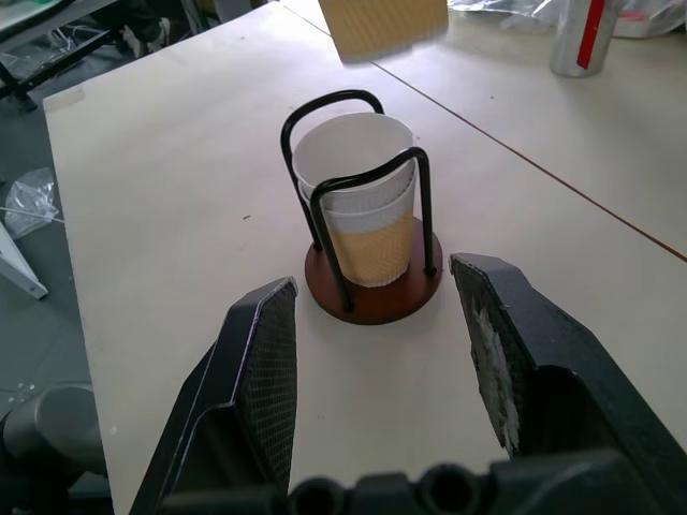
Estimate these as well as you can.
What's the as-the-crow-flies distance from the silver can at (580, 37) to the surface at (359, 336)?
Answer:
36.7 centimeters
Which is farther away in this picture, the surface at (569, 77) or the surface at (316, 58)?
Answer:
the surface at (316, 58)
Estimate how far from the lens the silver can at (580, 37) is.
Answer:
40.4 centimeters
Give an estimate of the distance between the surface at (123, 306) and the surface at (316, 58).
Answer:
40.4 centimeters
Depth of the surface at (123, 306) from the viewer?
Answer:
33.1 centimeters
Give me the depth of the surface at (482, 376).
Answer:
8.2 centimeters
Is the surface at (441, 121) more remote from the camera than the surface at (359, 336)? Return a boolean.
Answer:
true
